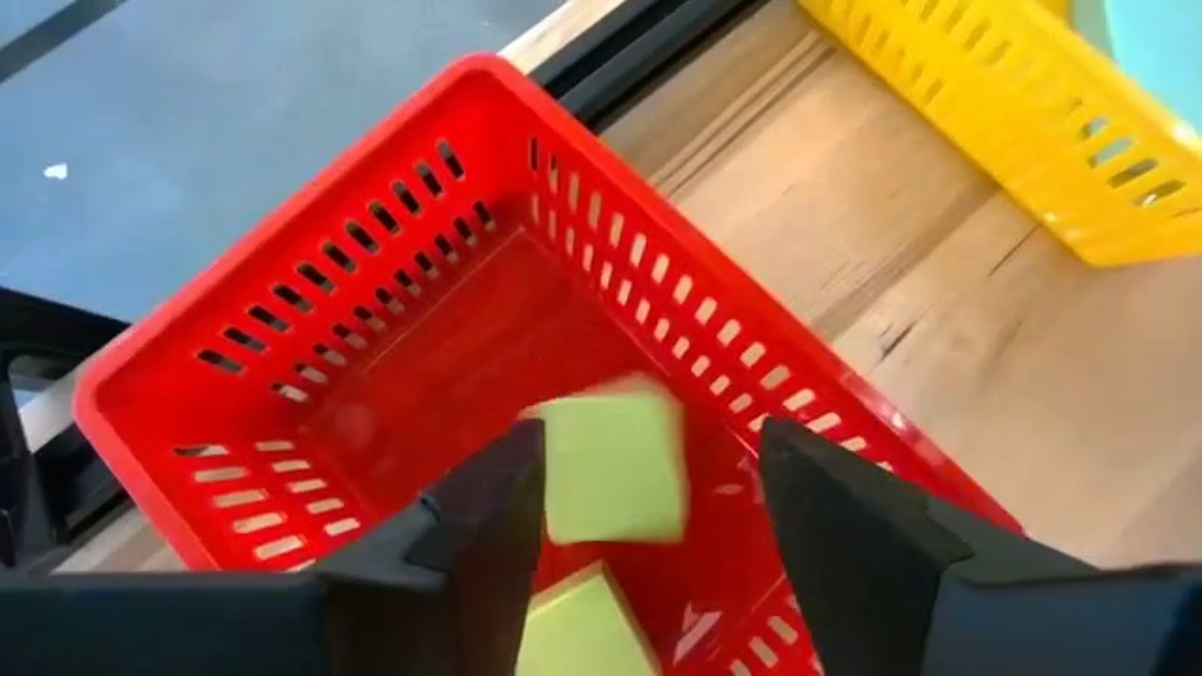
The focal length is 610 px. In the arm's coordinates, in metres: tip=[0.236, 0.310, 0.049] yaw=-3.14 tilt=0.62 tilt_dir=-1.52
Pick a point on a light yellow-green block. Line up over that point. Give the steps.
Light yellow-green block: pixel (605, 468)
Going straight down, the gripper lands at: (657, 457)
Error right in the image ≈ -0.010 m
Error up in the image ≈ -0.002 m
Image right, in the arm's axes = (cos(yaw), sin(yaw)) = (cos(-3.14), sin(-3.14)) = (-1.000, -0.002)
Image up, in the arm's axes = (-sin(yaw), cos(yaw)) = (0.002, -1.000)
Move = error right · image right + error up · image up = -0.010 · (-1.000, -0.002) + (-0.002) · (0.002, -1.000) = (0.010, 0.002) m
Goal = tip + move = (0.236, 0.310) + (0.010, 0.002) = (0.246, 0.312) m
Distance to move = √(0.010² + 0.002²) = 0.010 m
Lined up already (within 0.02 m)? 0.010 < 0.02, so yes
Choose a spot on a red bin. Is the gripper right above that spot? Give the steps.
Red bin: pixel (282, 376)
Going straight down, the gripper lands at: (657, 457)
Error right in the image ≈ -0.094 m
Error up in the image ≈ 0.023 m
Image right, in the arm's axes = (cos(yaw), sin(yaw)) = (cos(-3.14), sin(-3.14)) = (-1.000, -0.002)
Image up, in the arm's axes = (-sin(yaw), cos(yaw)) = (0.002, -1.000)
Move = error right · image right + error up · image up = -0.094 · (-1.000, -0.002) + 0.023 · (0.002, -1.000) = (0.094, -0.023) m
Goal = tip + move = (0.236, 0.310) + (0.094, -0.023) = (0.330, 0.287) m
Distance to move = √(0.094² + (-0.023)²) = 0.097 m
Lined up (within 0.02 m)? 0.097 ≥ 0.02, so no
